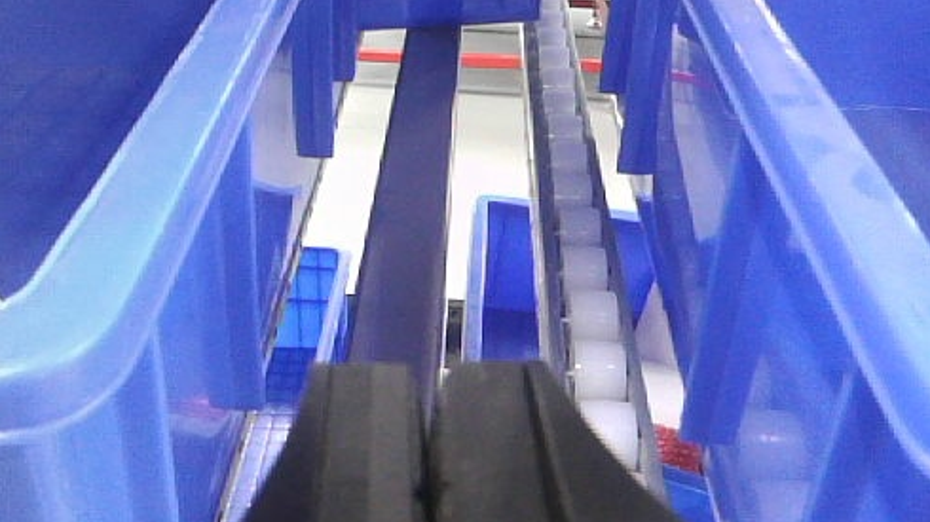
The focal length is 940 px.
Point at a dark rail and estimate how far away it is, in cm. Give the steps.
Position in the image: (407, 207)
Edges: (373, 200), (448, 212)
Size in pixels = sqrt((448 - 373)**2 + (212 - 200)**2) = 76 px
Physical size ~ 4.0 cm
Depth = focal length * physical size / size in pixels = 940 * 4.0 / 76 = 49.5 cm
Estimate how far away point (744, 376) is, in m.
0.309
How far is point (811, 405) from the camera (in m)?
0.246
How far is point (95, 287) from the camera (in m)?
0.170
